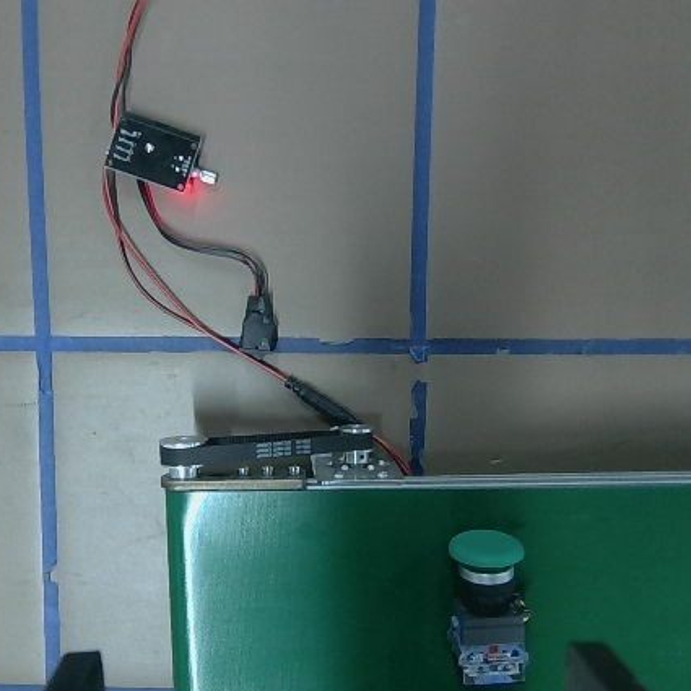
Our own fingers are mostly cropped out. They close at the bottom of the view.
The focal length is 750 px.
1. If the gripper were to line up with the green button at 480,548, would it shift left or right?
right
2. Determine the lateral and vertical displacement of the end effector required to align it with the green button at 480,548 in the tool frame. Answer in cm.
9.9 centimetres to the right, 5.4 centimetres down
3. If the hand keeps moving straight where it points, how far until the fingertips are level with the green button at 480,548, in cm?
24.3 centimetres
